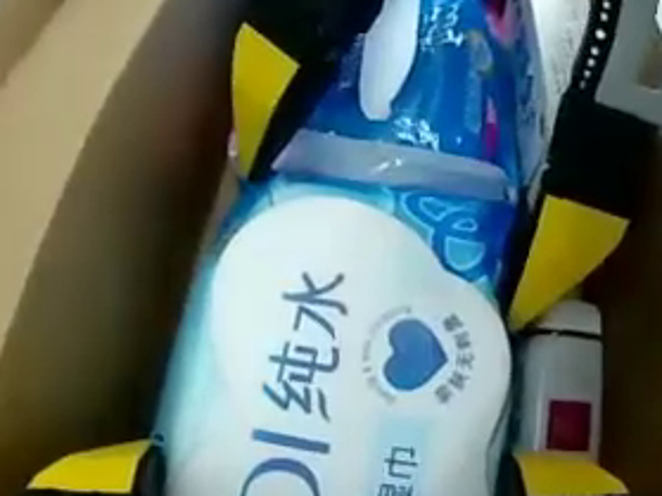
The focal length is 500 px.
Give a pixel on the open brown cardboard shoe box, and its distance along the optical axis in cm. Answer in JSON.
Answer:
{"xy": [46, 236], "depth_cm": 9.5}

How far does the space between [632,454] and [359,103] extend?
0.440ft

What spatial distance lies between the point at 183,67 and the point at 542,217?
11.0 cm

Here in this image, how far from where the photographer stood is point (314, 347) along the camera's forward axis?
0.382 ft

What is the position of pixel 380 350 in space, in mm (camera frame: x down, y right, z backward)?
(24, 12, -117)

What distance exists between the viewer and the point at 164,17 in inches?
5.06

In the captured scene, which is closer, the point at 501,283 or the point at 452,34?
the point at 501,283

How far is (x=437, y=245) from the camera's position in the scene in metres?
0.13

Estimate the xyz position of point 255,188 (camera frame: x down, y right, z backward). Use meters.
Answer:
(-0.018, -0.023, -0.151)

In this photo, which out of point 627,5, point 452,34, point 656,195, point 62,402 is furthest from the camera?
point 452,34

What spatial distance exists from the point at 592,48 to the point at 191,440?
12.5 centimetres

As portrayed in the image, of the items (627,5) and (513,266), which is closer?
(627,5)

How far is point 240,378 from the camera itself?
0.370 ft

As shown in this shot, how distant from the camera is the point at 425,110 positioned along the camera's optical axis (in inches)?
5.91

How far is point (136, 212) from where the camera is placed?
12.7 cm

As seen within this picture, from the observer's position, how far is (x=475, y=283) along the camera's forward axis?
0.12 m

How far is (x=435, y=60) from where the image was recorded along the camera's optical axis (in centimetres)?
15.6

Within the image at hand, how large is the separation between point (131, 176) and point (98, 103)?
0.071 feet
